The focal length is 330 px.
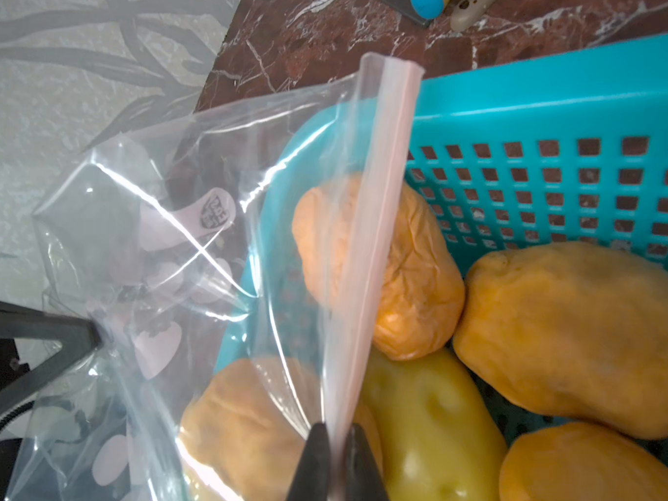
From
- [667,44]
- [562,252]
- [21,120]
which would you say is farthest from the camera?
[21,120]

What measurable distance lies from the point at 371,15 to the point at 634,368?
1.068ft

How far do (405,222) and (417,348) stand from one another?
5.0cm

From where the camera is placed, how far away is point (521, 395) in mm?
130

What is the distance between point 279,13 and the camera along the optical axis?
0.426 metres

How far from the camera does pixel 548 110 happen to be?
0.315ft

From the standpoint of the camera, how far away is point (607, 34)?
0.185 m

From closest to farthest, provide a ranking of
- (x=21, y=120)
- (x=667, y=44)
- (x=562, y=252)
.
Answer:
(x=667, y=44), (x=562, y=252), (x=21, y=120)

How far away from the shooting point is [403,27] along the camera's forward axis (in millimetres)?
283

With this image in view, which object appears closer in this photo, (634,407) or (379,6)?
(634,407)

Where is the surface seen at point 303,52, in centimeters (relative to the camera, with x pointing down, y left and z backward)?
(-20.8, 3.4, -37.0)

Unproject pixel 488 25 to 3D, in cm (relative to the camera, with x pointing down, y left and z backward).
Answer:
(-14.8, -10.9, -23.2)

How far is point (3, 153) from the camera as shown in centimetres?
46.0

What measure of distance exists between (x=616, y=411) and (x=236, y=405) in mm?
128

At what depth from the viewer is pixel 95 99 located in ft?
1.642

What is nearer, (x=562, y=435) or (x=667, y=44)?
(x=667, y=44)

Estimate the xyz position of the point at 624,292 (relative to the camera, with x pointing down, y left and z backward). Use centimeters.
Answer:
(1.3, -9.8, -11.1)

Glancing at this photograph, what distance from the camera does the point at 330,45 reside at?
13.47 inches

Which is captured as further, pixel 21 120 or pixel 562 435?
pixel 21 120

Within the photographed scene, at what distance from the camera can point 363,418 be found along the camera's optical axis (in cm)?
13.9

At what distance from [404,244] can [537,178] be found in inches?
2.09

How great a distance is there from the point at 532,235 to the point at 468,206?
31mm

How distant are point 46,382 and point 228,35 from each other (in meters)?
0.500
